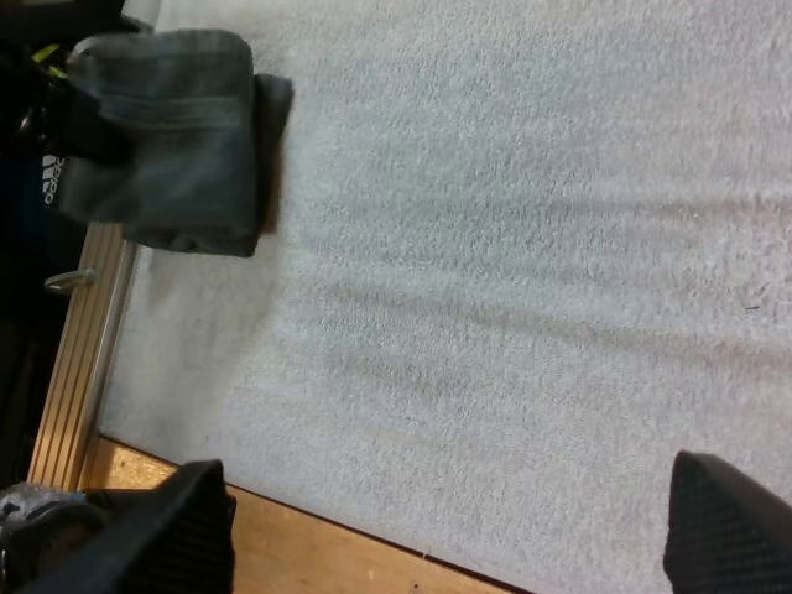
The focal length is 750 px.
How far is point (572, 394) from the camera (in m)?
0.401
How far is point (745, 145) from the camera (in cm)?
36.7
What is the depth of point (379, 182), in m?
0.520
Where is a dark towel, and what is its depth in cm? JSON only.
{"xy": [175, 89], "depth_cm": 58.6}
